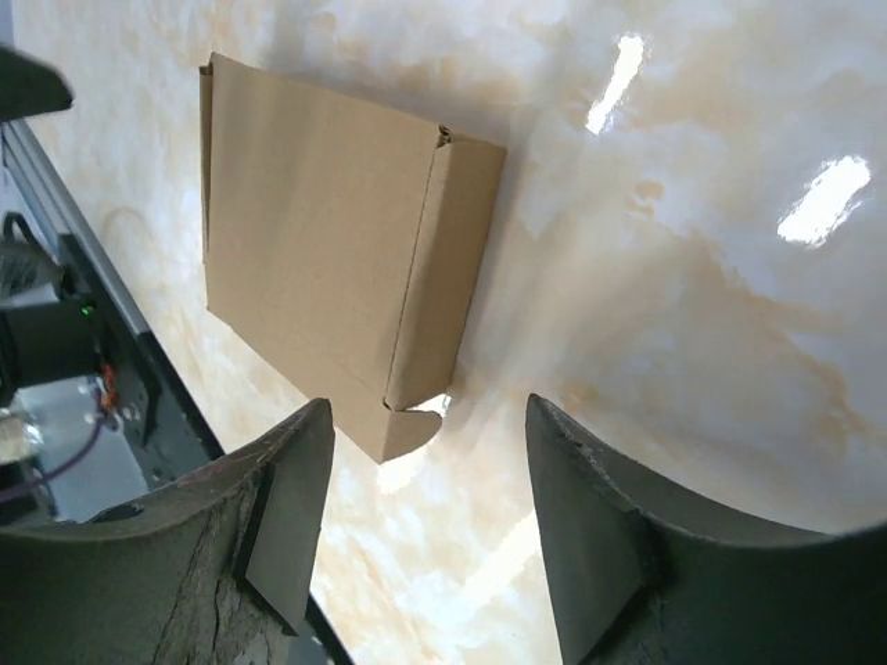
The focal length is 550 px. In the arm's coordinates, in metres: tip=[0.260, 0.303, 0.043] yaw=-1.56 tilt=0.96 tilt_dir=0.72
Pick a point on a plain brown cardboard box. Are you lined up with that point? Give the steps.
Plain brown cardboard box: pixel (349, 207)
Going straight down, the gripper lands at: (498, 386)
Error right in the picture ~ -0.036 m
Error up in the picture ~ 0.054 m
Picture right, in the arm's axes = (cos(yaw), sin(yaw)) = (cos(-1.56), sin(-1.56)) = (0.011, -1.000)
Picture up, in the arm's axes = (-sin(yaw), cos(yaw)) = (1.000, 0.011)
Move = error right * picture right + error up * picture up = -0.036 * (0.011, -1.000) + 0.054 * (1.000, 0.011) = (0.054, 0.037) m
New position = tip + move = (0.260, 0.303) + (0.054, 0.037) = (0.314, 0.340) m
Length of the move = sqrt(0.054**2 + 0.037**2) = 0.065 m
Lined up (within 0.02 m)? 0.065 >= 0.02, so no
